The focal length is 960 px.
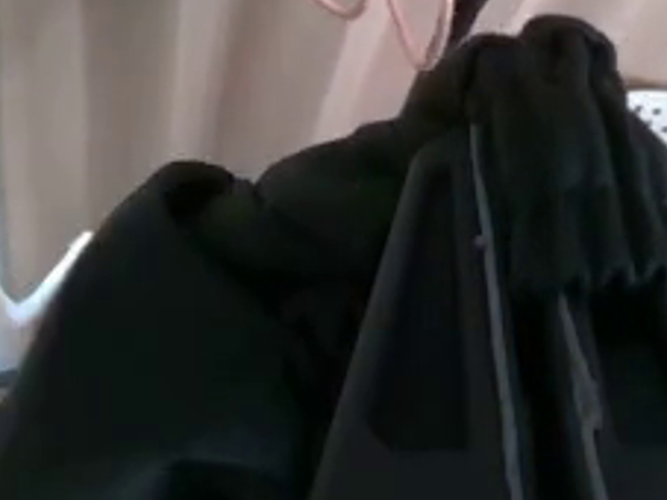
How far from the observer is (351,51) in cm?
107.3

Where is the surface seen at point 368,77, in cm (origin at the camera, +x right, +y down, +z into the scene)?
(4.5, -20.7, 114.0)

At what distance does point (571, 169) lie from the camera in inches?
4.41

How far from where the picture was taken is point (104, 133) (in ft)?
3.605

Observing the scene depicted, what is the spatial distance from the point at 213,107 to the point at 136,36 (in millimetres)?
160

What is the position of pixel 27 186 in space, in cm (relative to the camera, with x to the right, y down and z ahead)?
(-33.2, -7.2, 109.4)

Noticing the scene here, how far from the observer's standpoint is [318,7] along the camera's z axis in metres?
0.996

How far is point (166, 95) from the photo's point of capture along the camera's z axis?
105.8 centimetres

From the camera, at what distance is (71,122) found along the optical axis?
1.064m

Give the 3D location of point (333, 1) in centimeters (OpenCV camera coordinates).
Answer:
(0.3, -25.8, 98.4)

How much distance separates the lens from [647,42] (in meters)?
1.264

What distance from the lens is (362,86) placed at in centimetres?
115.2

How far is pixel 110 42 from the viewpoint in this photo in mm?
962
